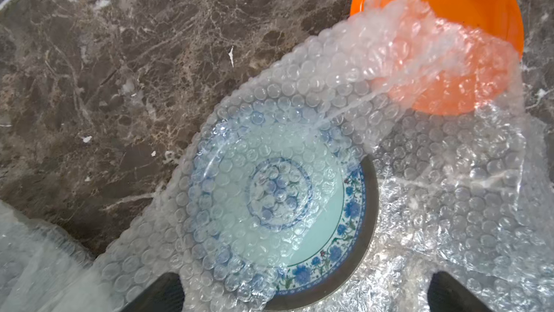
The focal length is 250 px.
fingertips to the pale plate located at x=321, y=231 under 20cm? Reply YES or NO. YES.
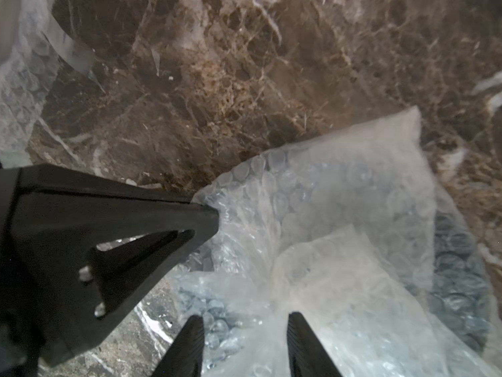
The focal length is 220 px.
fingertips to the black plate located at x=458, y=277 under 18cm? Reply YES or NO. YES.
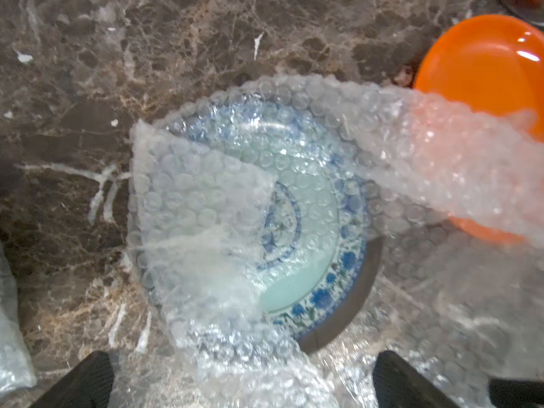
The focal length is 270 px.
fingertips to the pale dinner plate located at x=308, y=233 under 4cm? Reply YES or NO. NO.
